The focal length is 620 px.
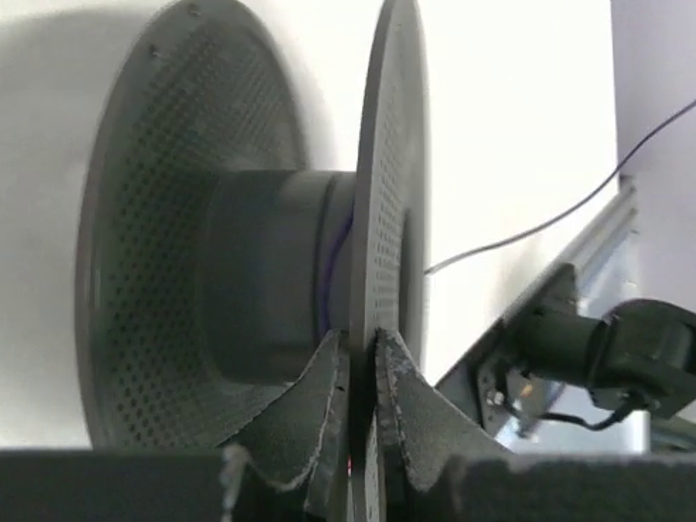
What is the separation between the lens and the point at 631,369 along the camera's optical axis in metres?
0.449

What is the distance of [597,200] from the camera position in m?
0.629

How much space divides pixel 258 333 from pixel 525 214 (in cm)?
36.9

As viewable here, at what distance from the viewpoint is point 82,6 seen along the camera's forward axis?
235mm

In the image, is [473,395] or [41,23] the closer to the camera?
[41,23]

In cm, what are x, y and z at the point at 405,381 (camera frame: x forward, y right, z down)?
(10.4, 1.0, 2.0)

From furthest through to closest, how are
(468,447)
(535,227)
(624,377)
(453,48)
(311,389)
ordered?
(535,227) → (624,377) → (453,48) → (311,389) → (468,447)

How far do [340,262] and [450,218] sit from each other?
0.832 ft

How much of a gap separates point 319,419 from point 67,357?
0.621 feet

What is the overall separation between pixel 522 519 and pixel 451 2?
0.426 meters

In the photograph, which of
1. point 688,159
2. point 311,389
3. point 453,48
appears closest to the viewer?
point 311,389

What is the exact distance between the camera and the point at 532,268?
0.533 meters

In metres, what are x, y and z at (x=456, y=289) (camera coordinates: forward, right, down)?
(0.447, 0.080, 0.021)

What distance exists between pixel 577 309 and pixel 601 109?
0.206 meters

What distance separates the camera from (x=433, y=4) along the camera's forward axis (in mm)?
392

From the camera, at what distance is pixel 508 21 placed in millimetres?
466

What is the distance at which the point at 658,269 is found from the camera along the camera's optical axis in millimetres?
744

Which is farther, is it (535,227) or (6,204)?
(535,227)

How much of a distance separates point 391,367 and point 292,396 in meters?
0.022

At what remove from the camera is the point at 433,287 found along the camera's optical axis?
423 millimetres

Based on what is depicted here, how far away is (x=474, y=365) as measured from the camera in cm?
47.8

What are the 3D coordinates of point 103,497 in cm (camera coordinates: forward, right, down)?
(3.2, -1.3, 1.2)

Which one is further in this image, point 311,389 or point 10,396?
point 10,396
